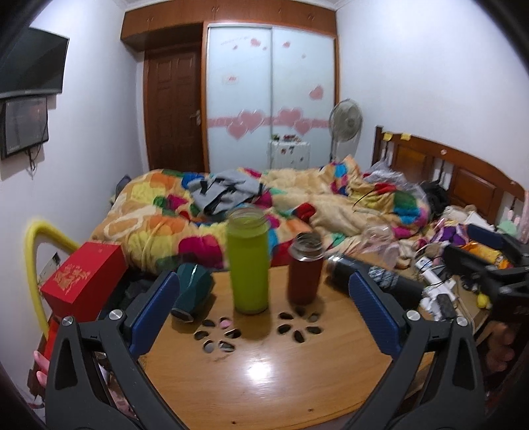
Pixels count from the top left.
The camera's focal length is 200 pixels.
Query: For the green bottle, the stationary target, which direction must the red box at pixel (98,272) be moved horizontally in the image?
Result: right
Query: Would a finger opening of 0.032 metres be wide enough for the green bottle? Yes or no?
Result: no
